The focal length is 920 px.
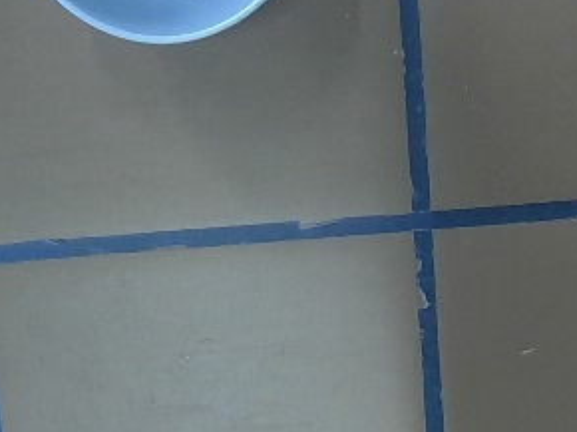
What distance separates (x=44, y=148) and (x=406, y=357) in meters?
0.219

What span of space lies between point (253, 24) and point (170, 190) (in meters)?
0.095

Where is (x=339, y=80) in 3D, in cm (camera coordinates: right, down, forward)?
(2.6, -6.9, 48.0)

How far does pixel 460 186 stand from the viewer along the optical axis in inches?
18.82

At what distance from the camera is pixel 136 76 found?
489 millimetres

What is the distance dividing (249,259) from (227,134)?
0.066 metres

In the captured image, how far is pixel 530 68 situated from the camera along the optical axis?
1.546ft

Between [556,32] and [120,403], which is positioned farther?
[120,403]

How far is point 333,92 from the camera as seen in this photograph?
0.481 metres

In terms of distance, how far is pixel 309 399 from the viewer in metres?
0.493

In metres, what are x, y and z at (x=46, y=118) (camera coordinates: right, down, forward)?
(-0.125, -0.050, 0.495)

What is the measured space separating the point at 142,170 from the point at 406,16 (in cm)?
15.7

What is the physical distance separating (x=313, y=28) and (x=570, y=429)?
25.1 centimetres

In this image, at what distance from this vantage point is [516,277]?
0.479 meters

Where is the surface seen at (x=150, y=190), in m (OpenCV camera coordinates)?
(-0.072, -0.013, 0.493)

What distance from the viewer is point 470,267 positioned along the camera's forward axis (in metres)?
0.481

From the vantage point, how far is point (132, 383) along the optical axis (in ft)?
1.643

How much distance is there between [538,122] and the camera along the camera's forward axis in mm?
473

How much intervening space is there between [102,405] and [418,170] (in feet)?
0.697

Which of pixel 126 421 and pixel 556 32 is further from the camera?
pixel 126 421
